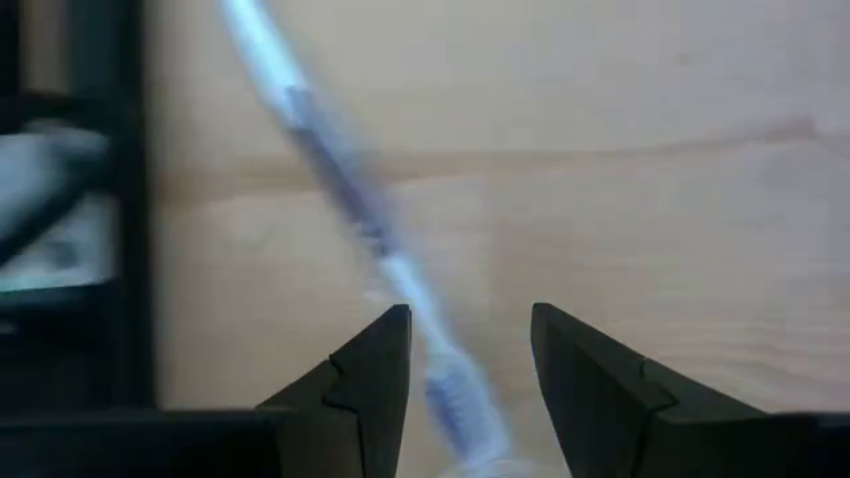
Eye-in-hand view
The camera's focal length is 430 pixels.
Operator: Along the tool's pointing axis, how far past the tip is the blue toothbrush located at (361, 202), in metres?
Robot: Approximately 0.044 metres.
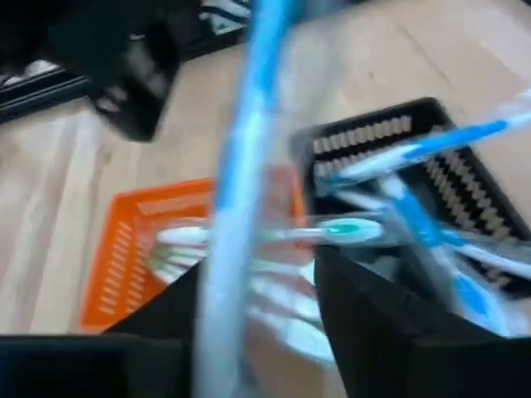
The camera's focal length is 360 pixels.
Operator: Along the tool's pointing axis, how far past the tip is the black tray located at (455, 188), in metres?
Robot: Approximately 0.136 metres.
